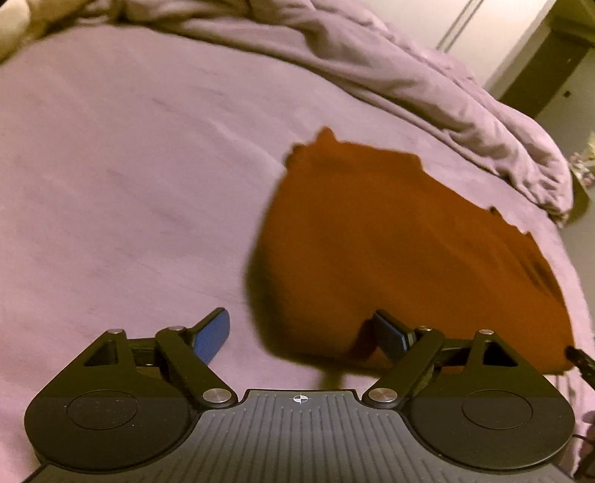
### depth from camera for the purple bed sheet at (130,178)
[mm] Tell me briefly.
From the lens, the purple bed sheet at (130,178) is about 180 millimetres away.

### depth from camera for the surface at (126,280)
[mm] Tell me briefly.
From the lens, the surface at (126,280) is about 142 millimetres away.

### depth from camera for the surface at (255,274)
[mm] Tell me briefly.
From the lens, the surface at (255,274) is about 179 millimetres away.

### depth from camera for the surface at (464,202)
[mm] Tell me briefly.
From the lens, the surface at (464,202) is about 323 millimetres away.

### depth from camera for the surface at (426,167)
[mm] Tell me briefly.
From the lens, the surface at (426,167) is about 374 millimetres away.

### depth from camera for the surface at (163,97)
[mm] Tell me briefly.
From the lens, the surface at (163,97) is about 251 millimetres away.

